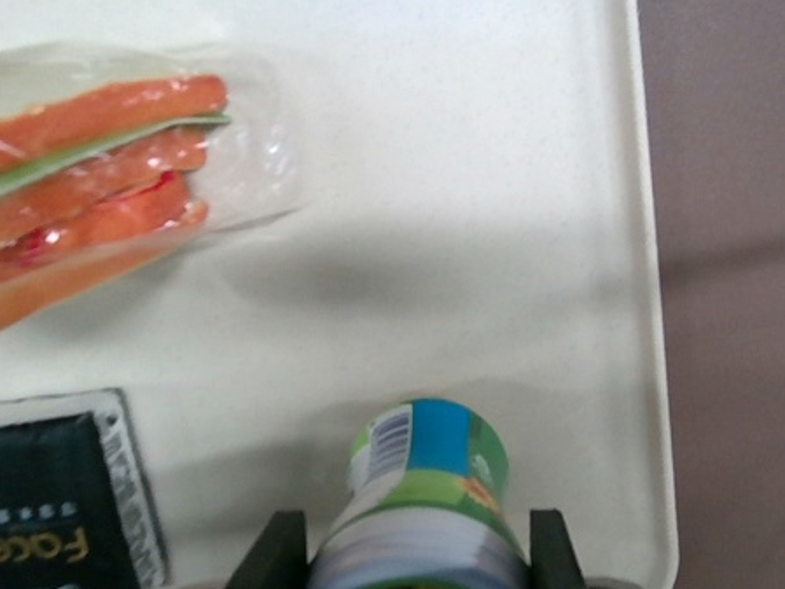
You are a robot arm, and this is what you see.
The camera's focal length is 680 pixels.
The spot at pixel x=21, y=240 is 7 cm above the table.
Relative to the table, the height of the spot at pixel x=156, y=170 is 3 cm.
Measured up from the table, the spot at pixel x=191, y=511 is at 0 cm.
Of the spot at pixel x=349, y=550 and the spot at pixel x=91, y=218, the spot at pixel x=91, y=218 is lower.
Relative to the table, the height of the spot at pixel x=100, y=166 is 5 cm.
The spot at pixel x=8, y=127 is 7 cm above the table.
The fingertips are 8 cm off the table.
